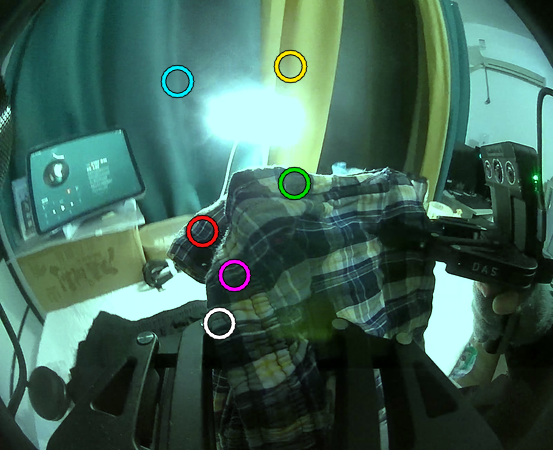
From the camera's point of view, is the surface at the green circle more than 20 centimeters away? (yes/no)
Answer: no
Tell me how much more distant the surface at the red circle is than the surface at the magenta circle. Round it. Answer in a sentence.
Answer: The depth gap between the surface at the magenta circle and the farther surface at the red circle is 3 centimeters.
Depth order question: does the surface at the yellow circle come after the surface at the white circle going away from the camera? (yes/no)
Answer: yes
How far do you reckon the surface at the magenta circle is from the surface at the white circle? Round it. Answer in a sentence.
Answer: The distance of the surface at the magenta circle from the surface at the white circle is about 2 centimeters.
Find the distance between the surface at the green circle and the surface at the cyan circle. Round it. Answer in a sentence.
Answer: The actual distance between the surface at the green circle and the surface at the cyan circle is close to 40 centimeters.
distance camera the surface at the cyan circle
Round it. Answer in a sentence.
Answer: The distance between the camera and the surface at the cyan circle comes out to 32 centimeters.
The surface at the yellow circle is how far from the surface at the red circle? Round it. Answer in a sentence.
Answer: The direct distance between the surface at the red circle and the surface at the yellow circle works out to 54 centimeters.
